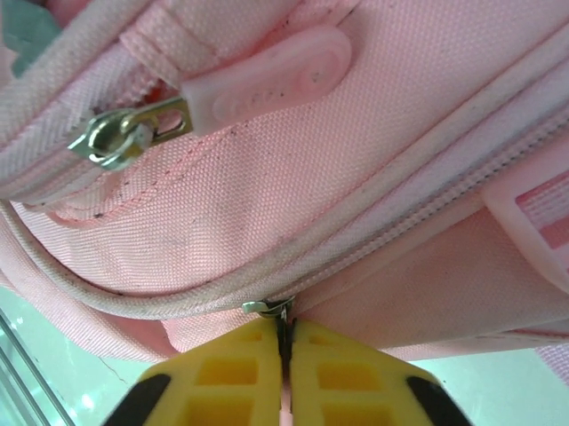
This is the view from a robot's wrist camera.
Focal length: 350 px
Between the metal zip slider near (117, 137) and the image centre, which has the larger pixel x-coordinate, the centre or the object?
the centre

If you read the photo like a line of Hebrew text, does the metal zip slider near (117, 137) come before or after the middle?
after

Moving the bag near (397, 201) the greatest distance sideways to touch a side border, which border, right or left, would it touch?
left

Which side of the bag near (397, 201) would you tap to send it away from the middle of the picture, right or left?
left

